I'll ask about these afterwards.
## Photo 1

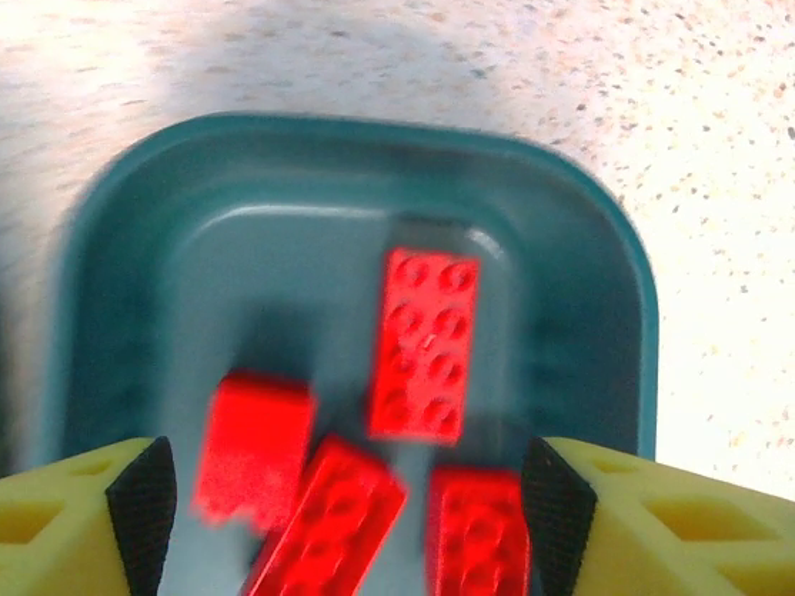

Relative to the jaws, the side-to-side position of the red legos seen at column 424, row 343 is 1.1 in to the right.
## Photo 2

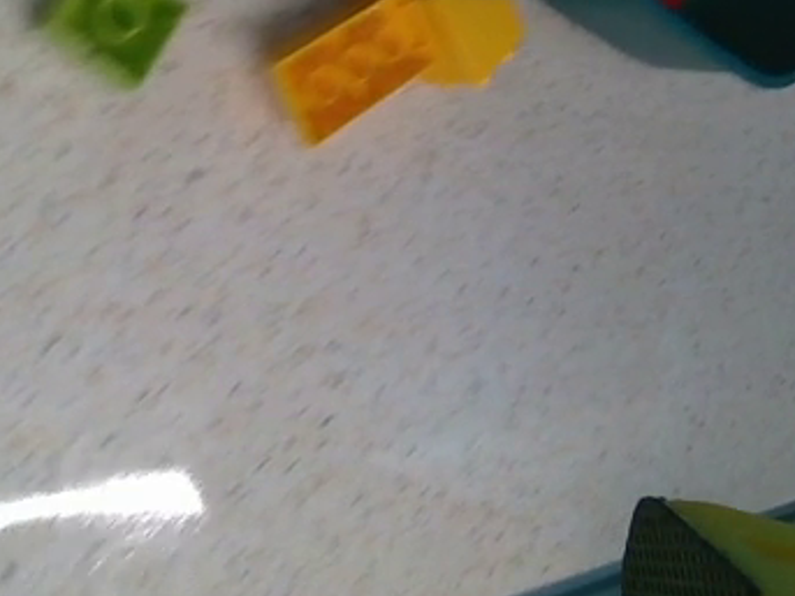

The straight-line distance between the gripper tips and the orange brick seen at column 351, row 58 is 9.2 in.
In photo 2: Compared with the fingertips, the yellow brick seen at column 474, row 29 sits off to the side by 2.3 in to the right.
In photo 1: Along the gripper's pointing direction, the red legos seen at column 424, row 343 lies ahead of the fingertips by 3.6 in.
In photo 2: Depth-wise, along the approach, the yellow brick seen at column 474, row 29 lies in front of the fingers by 9.9 in.
